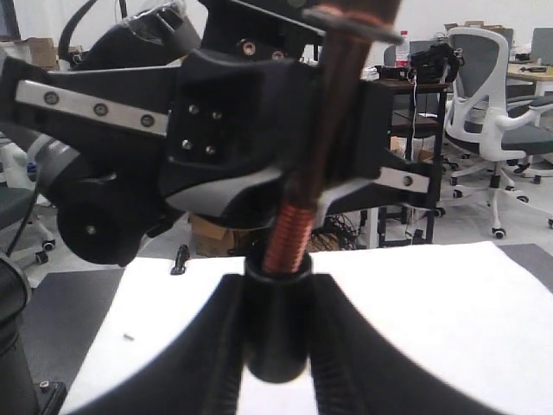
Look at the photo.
Operator: What's the straight distance from the surface at 515,366 over to the surface at 524,380?
Robot: They're about 0.8 inches apart.
Operator: Could you work out the distance between the surface at 403,21 and the surface at 26,243?
Robot: 139.9 inches or so.
Operator: Give an estimate of the distance between the surface at 537,185 and the surface at 249,46.
Robot: Straight line: 132.7 inches.
